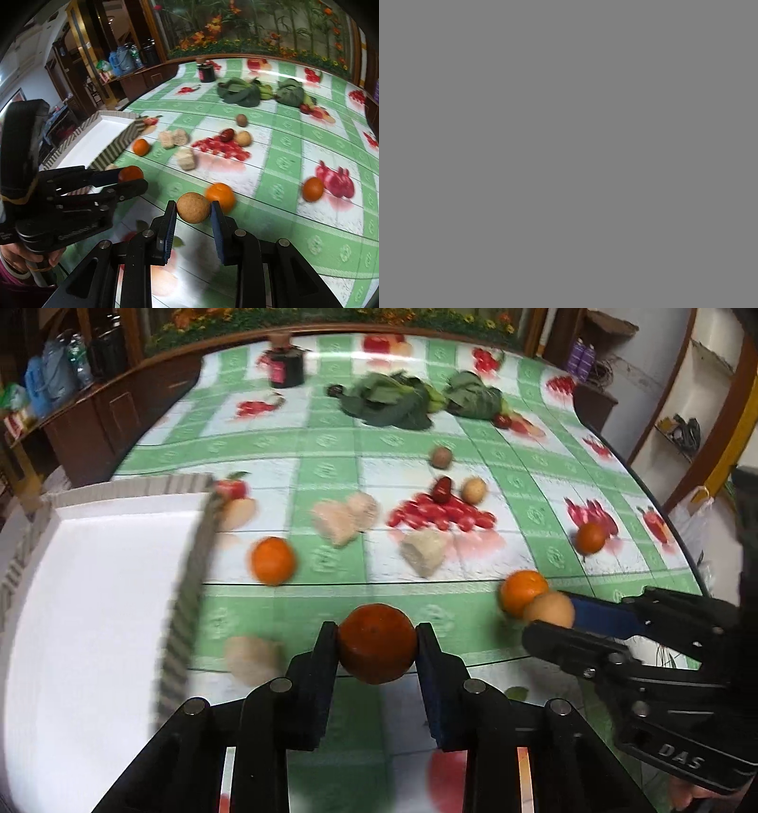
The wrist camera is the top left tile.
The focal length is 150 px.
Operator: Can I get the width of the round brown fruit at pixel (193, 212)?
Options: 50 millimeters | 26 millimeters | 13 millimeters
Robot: 26 millimeters
